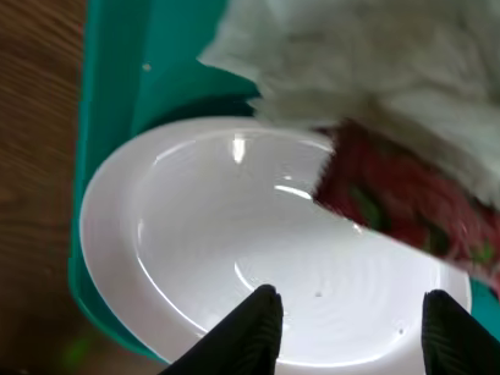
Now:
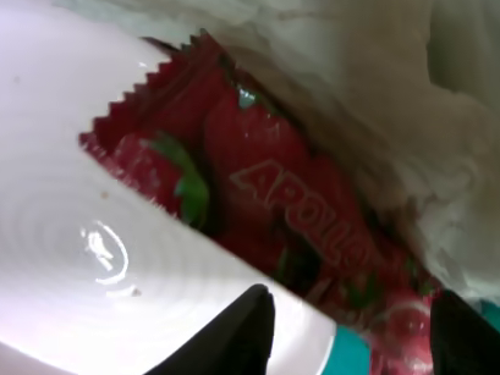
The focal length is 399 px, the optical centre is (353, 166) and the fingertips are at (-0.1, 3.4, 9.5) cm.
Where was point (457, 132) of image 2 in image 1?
out of view
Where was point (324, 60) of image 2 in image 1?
[419, 112]
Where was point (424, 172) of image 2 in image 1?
out of view
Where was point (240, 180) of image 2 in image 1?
[392, 198]
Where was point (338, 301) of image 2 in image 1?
[467, 259]
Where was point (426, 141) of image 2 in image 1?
[499, 142]
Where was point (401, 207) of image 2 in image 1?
[495, 190]
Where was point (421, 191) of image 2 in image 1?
out of view
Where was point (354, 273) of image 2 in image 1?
[473, 241]
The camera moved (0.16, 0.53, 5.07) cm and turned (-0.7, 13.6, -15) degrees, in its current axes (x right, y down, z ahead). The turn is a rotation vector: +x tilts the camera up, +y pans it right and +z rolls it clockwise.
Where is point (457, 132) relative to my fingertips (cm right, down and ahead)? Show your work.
Same point in image 1: out of view, so can't triangulate
Depth: about 8.7 cm
Right of the camera = (x - centre x) * depth / focal length = (457 - 353) * 8.7 / 399 = 2.3 cm
Down from the camera = (y - centre y) * depth / focal length = (132 - 166) * 8.7 / 399 = -0.7 cm
From the fingertips = (right, down, depth) - fingertips = (2.3, -0.7, 8.7) - (-0.1, 3.4, 9.5) = (2.4, -4.1, -0.8) cm
Between the fingers? no
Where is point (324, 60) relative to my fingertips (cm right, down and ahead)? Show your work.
Same point in image 1: (419, 112)
Lens distortion: small
With the camera's turn undone = (419, 112) rotated by (0.7, -13.6, 15) degrees = (337, 114)
Parallax in y = 114 - 60 = 54 px
Pixels from centre = 114 - 166 = -52 px
Depth = (focal length * move down - pixels from centre * move ahead) / parallax = (399 * 0.53 - (-52) * 5.07) / 54 = (211.47 - (-263.64)) / 54 = 475.11 / 54 = 8.8 cm
Right of the camera = (x - centre x) * depth / focal length = (324 - 353) * 8.8 / 399 = -0.6 cm
Down from the camera = (y - centre y) * depth / focal length = (60 - 166) * 8.8 / 399 = -2.3 cm
From the fingertips = (right, down, depth) - fingertips = (-0.6, -2.3, 8.8) - (-0.1, 3.4, 9.5) = (-0.5, -5.7, -0.7) cm
Between the fingers? no
